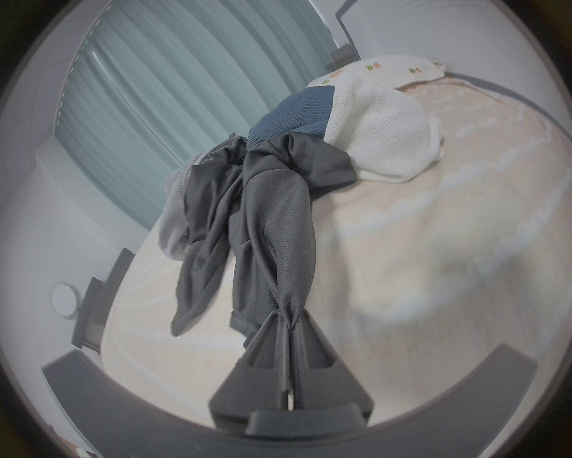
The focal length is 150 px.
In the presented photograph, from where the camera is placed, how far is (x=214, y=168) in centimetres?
21.7

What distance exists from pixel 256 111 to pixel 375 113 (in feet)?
4.28

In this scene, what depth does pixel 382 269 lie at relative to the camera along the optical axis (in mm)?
99

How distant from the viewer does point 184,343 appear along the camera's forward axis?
15.0 centimetres

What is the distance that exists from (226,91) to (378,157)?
1391 mm

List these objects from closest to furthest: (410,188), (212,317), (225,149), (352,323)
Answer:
1. (352,323)
2. (410,188)
3. (212,317)
4. (225,149)

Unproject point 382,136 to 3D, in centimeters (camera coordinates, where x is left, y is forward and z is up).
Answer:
(-8.8, 11.3, 8.4)

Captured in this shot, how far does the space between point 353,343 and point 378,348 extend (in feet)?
0.05

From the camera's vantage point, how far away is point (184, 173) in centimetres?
25.0

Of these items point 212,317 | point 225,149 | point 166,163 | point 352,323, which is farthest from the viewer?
point 166,163

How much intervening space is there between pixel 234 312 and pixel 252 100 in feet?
4.60

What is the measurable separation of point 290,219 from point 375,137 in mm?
112

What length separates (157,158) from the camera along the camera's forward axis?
4.062 ft

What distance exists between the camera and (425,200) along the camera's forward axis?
0.343 feet

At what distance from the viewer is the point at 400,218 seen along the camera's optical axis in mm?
111

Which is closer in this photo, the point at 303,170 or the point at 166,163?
the point at 303,170

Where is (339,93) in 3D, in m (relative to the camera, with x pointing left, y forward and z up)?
(-0.045, 0.098, 0.113)

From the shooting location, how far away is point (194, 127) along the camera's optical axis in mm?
1088

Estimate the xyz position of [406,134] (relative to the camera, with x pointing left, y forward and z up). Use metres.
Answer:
(-0.111, 0.103, 0.087)

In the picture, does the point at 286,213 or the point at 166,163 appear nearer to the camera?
the point at 286,213

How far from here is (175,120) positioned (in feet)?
3.30

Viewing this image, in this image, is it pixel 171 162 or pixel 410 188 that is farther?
pixel 171 162

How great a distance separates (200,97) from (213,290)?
1494 mm
